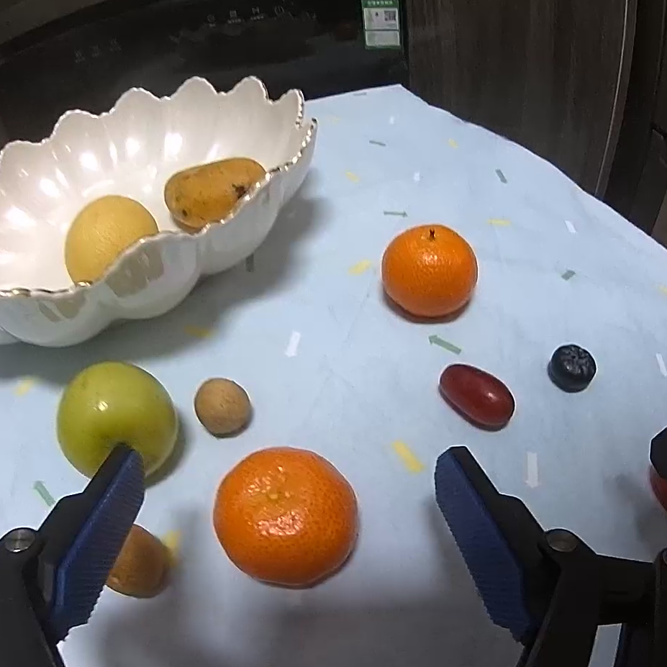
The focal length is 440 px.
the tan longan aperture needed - 2.2 centimetres
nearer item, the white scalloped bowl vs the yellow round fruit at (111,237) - the yellow round fruit
